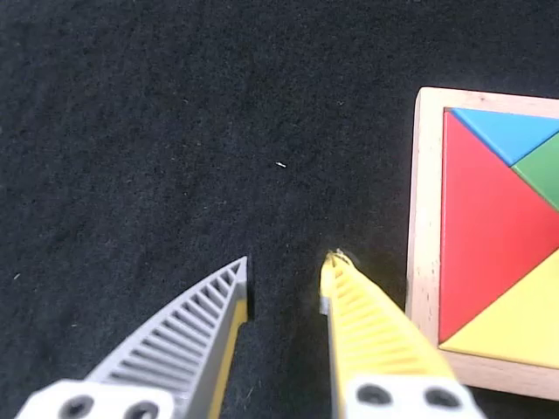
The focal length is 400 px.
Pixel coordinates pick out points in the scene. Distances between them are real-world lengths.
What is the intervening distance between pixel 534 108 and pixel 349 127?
0.252 feet

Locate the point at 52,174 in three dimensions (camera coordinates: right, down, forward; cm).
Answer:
(-9.7, -1.4, 17.8)

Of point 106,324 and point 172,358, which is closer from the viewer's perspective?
point 172,358

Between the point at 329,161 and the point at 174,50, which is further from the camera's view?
the point at 174,50

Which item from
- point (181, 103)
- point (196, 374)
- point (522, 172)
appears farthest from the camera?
point (181, 103)

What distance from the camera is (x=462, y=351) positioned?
0.448 feet

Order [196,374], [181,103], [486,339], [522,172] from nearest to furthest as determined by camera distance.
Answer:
[196,374] < [486,339] < [522,172] < [181,103]

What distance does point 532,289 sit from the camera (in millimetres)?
141

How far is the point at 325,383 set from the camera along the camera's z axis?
14.2cm

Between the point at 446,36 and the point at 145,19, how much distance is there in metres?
0.15

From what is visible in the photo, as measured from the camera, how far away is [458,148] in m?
0.16

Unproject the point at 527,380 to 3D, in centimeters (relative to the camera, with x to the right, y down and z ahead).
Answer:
(8.6, 5.9, 13.2)

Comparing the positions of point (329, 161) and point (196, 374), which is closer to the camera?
point (196, 374)

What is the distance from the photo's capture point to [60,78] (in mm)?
196

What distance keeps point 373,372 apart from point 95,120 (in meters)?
0.16

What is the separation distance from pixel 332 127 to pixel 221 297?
9.9 centimetres

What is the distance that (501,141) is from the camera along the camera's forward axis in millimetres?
163

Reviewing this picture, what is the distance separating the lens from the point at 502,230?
14.9cm

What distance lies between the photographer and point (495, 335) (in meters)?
0.14

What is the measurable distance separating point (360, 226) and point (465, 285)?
0.04 meters

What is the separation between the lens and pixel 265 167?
17.2cm

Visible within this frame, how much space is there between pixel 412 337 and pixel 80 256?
0.13m

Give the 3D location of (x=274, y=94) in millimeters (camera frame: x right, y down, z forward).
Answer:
(2, -51, 184)
